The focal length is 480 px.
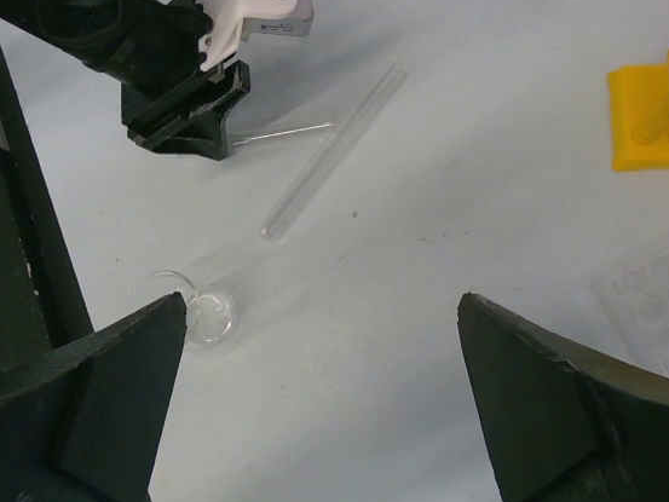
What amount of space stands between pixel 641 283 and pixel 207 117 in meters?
0.32

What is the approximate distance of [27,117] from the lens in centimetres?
47.7

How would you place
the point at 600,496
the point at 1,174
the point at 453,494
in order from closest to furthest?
the point at 600,496 → the point at 453,494 → the point at 1,174

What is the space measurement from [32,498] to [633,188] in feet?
1.25

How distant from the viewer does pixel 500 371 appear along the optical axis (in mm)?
115

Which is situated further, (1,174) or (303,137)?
(1,174)

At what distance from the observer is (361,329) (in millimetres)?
357

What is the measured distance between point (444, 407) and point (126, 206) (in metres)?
0.32

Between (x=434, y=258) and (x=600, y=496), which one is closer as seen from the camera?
(x=600, y=496)

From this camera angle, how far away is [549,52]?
0.37 m

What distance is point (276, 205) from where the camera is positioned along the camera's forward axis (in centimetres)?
39.4

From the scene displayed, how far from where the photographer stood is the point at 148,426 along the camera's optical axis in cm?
11.7

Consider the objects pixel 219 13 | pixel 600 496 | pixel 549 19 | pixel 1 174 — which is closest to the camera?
pixel 600 496

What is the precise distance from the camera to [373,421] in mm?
340

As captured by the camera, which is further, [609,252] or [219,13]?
[609,252]

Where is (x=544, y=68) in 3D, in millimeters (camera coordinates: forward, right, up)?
(370, 165, 143)

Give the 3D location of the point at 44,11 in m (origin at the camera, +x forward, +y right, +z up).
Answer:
(0.239, -0.151, 0.124)

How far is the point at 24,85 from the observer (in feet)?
1.60

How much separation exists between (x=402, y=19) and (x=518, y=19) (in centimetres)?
9.4

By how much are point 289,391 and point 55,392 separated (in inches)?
11.56

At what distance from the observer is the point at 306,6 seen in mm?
275

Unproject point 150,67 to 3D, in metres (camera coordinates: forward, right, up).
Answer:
(0.289, -0.114, 0.114)
